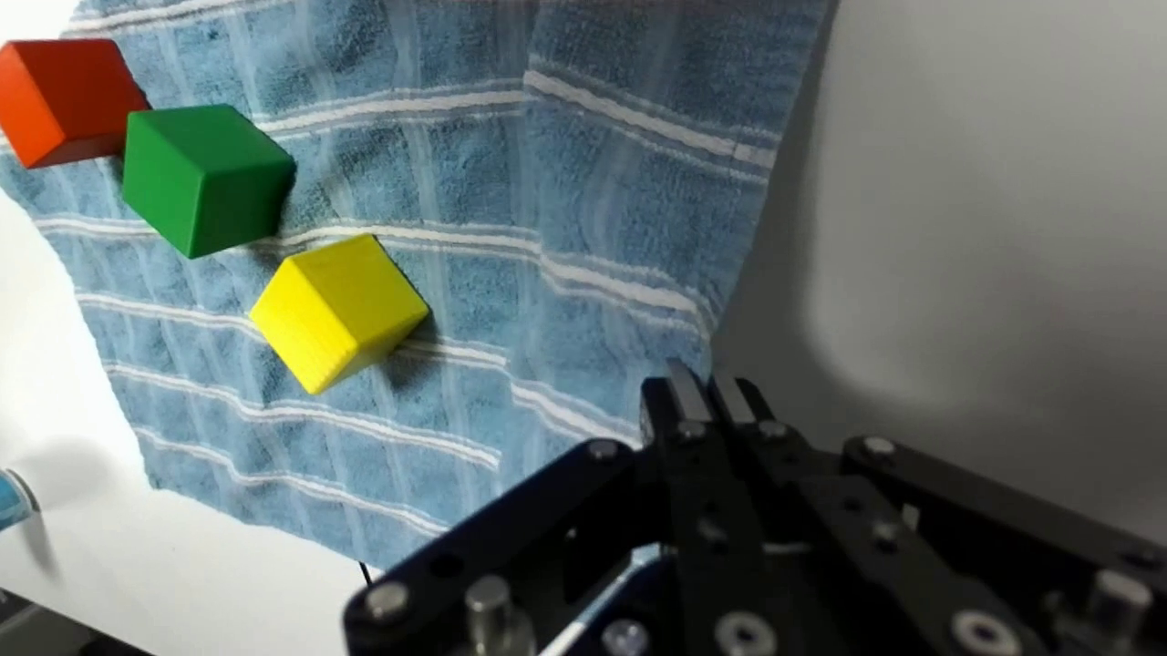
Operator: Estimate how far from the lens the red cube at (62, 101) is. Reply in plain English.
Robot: By my estimate, the red cube at (62, 101) is 0.313 metres from the camera.
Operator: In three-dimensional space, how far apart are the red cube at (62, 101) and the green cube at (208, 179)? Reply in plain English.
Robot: The real-world distance between the red cube at (62, 101) and the green cube at (208, 179) is approximately 0.115 metres.
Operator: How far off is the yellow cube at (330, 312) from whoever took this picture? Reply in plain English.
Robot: Measured from the camera, the yellow cube at (330, 312) is 0.266 metres away.
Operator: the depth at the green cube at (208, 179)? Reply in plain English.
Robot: By my estimate, the green cube at (208, 179) is 0.274 metres from the camera.
